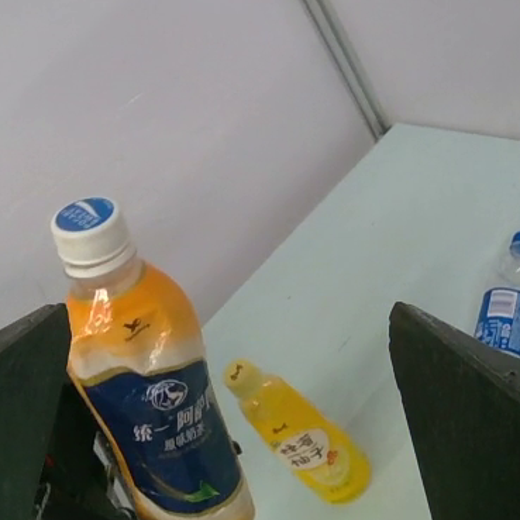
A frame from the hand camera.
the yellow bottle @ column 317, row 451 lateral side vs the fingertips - Right.
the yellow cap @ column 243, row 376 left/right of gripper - Right.
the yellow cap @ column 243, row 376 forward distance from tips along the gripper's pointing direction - 0.13m.
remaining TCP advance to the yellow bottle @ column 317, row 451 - 0.10m.
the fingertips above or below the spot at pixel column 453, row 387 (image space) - Above.
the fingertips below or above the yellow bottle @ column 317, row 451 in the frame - Above.
